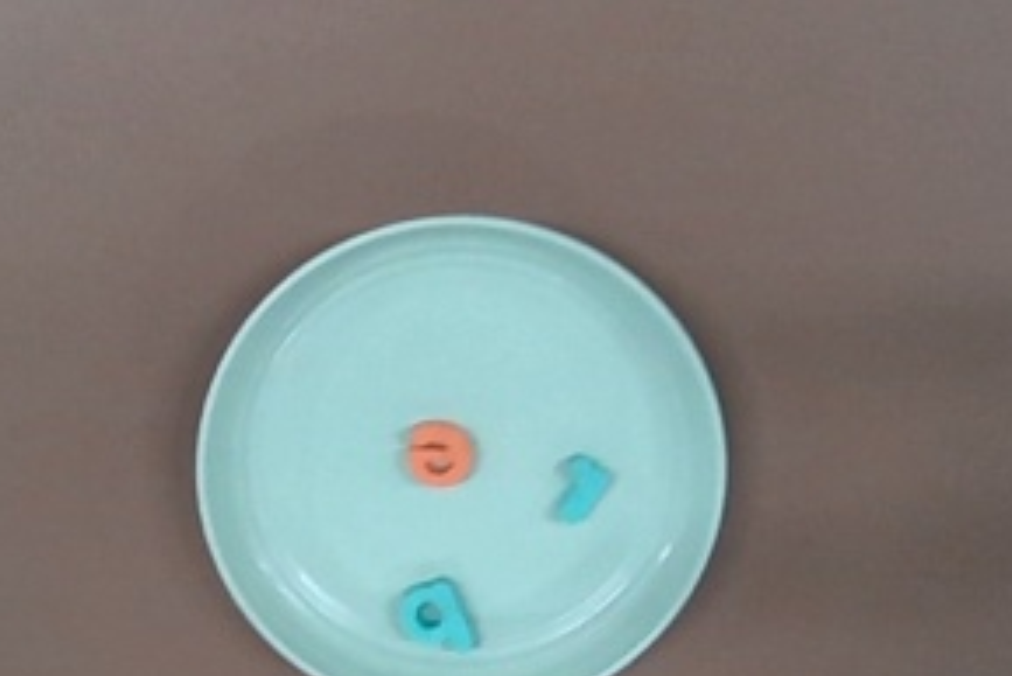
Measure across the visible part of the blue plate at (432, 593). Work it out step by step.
Physical size ≈ 19.8 cm
Edge pixels: (197, 469), (723, 469)
Apparent size = 723 - 197 = 526 px
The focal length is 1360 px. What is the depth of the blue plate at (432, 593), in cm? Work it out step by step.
Distance = focal length · physical size / apparent size = 1360 · 19.8 / 526 = 51.2 cm
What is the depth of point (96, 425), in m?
0.538
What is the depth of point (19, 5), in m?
0.494
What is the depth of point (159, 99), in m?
0.501
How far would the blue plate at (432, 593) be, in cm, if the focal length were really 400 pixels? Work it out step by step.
Distance = focal length · physical size / apparent size = 400 · 19.8 / 526 = 15.1 cm
